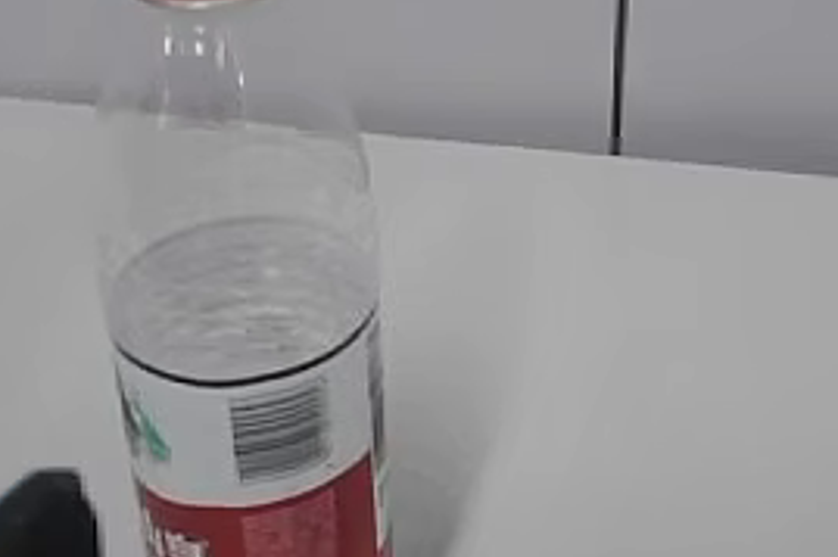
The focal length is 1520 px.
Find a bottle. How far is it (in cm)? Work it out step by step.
Location: (241, 225)
Edges: (106, 318), (377, 303)
Apparent span = sqrt((377 - 106)^2 + (318 - 303)^2) = 271 px
Physical span: about 5.9 cm
Depth = focal length * physical span / apparent span = 1520 * 5.9 / 271 = 33.1 cm
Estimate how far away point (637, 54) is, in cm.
65.6
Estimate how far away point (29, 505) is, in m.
0.110
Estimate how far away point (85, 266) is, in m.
0.590
